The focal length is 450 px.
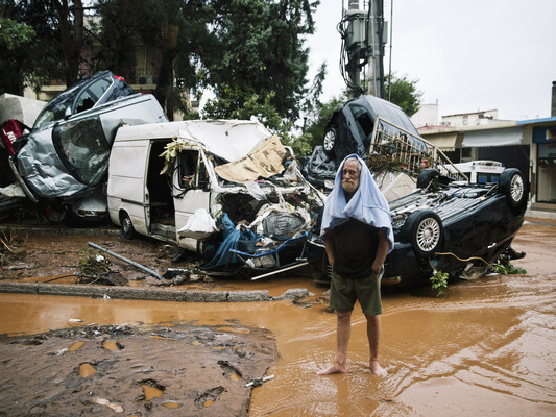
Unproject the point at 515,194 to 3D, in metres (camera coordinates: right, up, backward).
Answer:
(3.44, 0.20, -6.60)

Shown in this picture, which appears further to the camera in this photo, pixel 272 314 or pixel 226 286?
pixel 226 286

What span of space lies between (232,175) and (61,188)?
509 centimetres

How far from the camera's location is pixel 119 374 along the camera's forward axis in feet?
10.9

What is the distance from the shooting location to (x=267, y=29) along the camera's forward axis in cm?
1634

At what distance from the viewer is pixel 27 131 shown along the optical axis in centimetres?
1177

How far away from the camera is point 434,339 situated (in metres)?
4.50

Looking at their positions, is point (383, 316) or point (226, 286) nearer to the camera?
point (383, 316)

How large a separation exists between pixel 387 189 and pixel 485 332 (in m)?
4.81

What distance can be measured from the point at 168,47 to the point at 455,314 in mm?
13004

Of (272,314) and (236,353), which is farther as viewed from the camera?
(272,314)

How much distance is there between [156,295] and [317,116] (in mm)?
24324

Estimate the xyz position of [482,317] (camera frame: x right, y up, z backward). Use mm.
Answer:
(2296, -1224, -5126)

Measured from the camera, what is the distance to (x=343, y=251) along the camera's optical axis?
3664 millimetres

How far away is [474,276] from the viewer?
6914mm

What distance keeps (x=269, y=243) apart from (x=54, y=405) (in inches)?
167

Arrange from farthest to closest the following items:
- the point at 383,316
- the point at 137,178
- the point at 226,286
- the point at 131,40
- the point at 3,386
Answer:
1. the point at 131,40
2. the point at 137,178
3. the point at 226,286
4. the point at 383,316
5. the point at 3,386

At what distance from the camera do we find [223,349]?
3989 mm

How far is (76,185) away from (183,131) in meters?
3.95

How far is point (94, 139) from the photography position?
35.4 ft

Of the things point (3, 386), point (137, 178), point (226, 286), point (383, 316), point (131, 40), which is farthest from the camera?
point (131, 40)

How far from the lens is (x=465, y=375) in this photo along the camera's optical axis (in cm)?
363

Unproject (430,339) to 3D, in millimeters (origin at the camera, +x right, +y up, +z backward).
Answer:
(1504, -1293, -4504)
